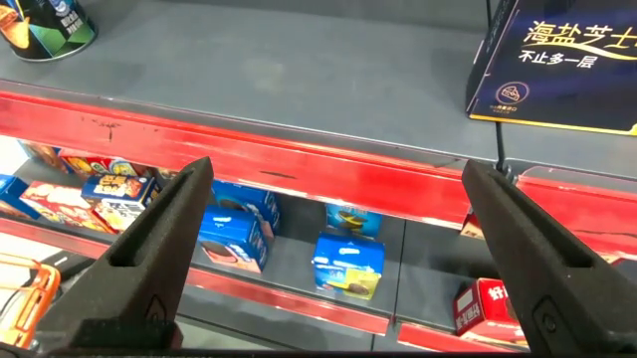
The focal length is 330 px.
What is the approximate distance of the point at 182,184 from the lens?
0.103m

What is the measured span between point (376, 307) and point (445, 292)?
0.124 meters

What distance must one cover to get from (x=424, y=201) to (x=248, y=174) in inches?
4.98

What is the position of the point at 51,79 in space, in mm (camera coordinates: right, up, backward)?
(-216, 81, -266)

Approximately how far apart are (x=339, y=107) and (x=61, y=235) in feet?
2.355

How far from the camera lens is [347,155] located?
21.5 cm

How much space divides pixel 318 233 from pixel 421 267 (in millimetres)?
201

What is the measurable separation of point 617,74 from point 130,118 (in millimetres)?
308

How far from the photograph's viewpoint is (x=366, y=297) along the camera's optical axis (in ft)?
1.829

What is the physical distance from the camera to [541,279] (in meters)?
0.079

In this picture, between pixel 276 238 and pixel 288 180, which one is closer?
pixel 288 180

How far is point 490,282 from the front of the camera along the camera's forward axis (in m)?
0.459

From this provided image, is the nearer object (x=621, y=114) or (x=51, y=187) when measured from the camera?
(x=621, y=114)

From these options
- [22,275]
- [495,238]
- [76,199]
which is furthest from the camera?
[22,275]

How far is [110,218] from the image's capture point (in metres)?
0.589

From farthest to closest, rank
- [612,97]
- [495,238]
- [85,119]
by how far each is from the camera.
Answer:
[85,119] → [612,97] → [495,238]

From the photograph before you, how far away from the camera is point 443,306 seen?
1.819 ft

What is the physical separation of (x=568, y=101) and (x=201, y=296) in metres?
0.846

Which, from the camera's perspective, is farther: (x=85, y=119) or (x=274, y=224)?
(x=274, y=224)

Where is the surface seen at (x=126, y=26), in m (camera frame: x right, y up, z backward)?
(-0.178, 0.143, -0.307)

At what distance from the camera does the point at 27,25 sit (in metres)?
0.256

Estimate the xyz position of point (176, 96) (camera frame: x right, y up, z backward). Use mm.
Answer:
(-106, 61, -248)

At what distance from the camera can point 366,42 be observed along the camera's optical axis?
0.275m
